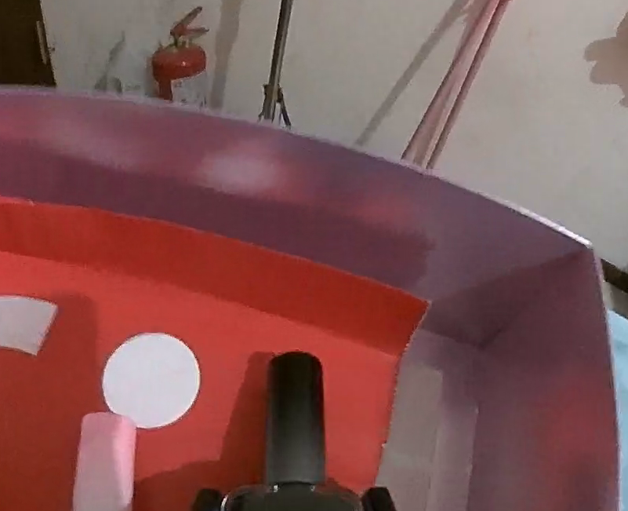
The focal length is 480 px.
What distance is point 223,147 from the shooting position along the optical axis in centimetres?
12.9

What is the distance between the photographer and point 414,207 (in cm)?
13.2

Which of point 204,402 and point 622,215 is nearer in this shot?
point 204,402

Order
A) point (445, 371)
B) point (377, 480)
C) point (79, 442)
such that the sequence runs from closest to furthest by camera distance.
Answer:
1. point (79, 442)
2. point (377, 480)
3. point (445, 371)

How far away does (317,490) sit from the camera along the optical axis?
101 mm

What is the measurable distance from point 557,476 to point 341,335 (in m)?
0.081

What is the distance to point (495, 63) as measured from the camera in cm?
95.0

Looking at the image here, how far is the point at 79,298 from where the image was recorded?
154 millimetres

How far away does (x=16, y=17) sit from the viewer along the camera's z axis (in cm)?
96.0

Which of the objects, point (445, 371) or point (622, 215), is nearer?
point (445, 371)

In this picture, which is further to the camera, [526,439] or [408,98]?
[408,98]

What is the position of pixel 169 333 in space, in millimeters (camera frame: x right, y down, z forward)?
(-47, 24, 151)

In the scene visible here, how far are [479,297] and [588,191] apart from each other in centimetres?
117.9

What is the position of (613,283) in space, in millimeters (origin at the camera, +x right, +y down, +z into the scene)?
(921, 30, 1285)

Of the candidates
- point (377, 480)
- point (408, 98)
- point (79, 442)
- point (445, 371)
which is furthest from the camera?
point (408, 98)

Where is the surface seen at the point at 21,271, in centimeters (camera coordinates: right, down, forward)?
(-10.8, 0.0, 15.6)

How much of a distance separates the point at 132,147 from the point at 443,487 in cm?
14.4

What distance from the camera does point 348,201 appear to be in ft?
0.442

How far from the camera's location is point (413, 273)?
14.9 centimetres

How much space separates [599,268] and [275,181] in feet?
0.305

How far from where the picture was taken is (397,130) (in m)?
1.165

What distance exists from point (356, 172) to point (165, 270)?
0.071 meters

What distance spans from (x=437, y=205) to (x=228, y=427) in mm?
89
